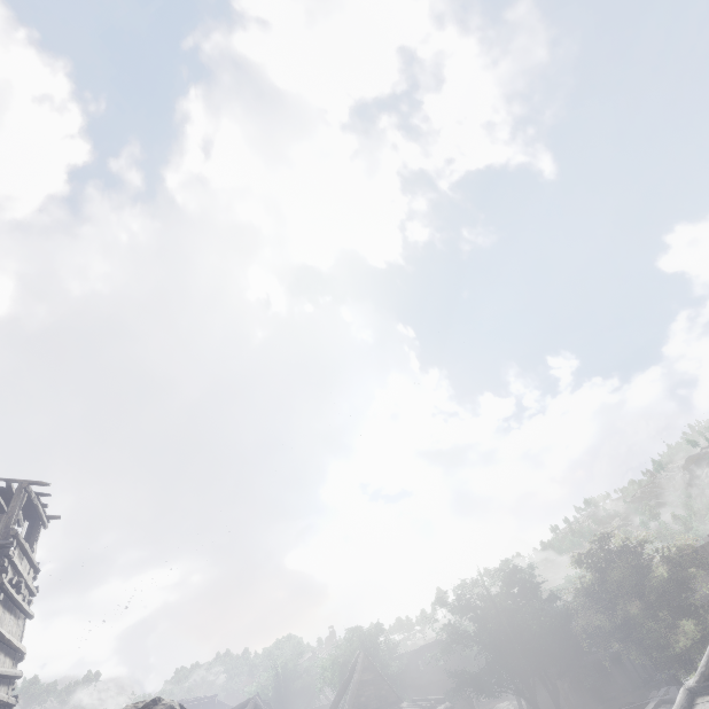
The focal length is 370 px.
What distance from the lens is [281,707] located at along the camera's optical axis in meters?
50.1

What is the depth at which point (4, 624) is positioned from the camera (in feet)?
36.5

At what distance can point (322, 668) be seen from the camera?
111ft

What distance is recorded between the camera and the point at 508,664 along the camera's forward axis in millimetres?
27533

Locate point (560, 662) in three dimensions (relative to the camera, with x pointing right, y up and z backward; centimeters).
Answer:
(1529, -2281, -2682)

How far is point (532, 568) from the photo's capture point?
1218 inches

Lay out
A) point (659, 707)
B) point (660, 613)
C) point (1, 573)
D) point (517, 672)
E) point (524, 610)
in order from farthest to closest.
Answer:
1. point (524, 610)
2. point (517, 672)
3. point (660, 613)
4. point (659, 707)
5. point (1, 573)

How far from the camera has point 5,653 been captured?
11.1 m

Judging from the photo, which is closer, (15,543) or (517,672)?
(15,543)

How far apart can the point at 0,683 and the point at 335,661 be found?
3211 cm

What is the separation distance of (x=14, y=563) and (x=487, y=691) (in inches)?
1245

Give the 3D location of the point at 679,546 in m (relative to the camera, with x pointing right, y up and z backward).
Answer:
(19.96, -11.78, -22.21)

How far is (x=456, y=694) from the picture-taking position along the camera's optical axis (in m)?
27.3

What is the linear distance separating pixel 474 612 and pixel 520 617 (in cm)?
351

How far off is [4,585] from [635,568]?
32283 mm

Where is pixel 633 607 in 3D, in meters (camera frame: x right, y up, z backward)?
(16.82, -15.20, -21.76)

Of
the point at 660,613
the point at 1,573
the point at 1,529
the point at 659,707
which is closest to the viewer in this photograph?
the point at 1,573

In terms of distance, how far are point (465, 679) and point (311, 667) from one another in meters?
37.7

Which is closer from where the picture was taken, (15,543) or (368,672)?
(15,543)

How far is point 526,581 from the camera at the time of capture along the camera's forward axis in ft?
100

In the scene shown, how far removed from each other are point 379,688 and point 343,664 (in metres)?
13.6

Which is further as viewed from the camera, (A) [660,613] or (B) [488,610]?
(B) [488,610]

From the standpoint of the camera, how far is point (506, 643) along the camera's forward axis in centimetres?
2835
